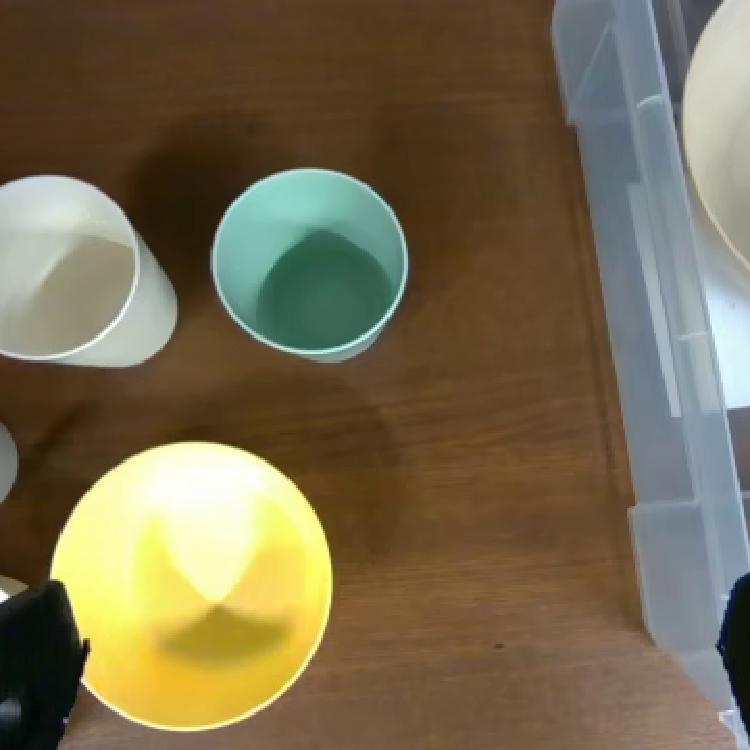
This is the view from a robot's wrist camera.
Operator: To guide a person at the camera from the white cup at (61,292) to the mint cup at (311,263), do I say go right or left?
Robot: right
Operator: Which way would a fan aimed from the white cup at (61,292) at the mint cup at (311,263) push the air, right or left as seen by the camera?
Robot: right
